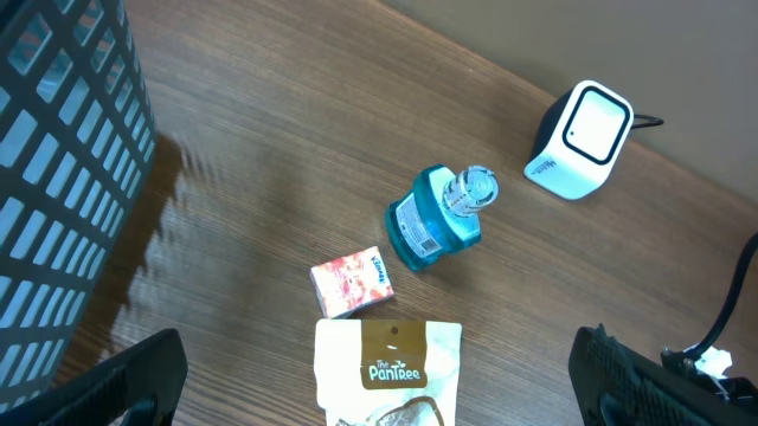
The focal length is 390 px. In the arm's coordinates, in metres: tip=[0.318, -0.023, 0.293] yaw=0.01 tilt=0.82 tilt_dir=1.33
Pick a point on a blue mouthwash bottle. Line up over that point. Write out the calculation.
Blue mouthwash bottle: at (432, 218)
Going straight down, the gripper lands at: (296, 344)
Error right in the image ≈ 0.096 m
Error up in the image ≈ 0.101 m
Image right, in the arm's axes = (cos(yaw), sin(yaw)) = (cos(0.01), sin(0.01)) = (1.000, 0.010)
Image up, in the arm's axes = (-sin(yaw), cos(yaw)) = (-0.010, 1.000)
Move = error right × image right + error up × image up = 0.096 × (1.000, 0.010) + 0.101 × (-0.010, 1.000) = (0.095, 0.102) m
New position = tip + move = (0.318, -0.023) + (0.095, 0.102) = (0.413, 0.079) m
Length of the move = √(0.095² + 0.102²) = 0.139 m
Already lined up (within 0.02 m)? 0.139 ≥ 0.02, so no
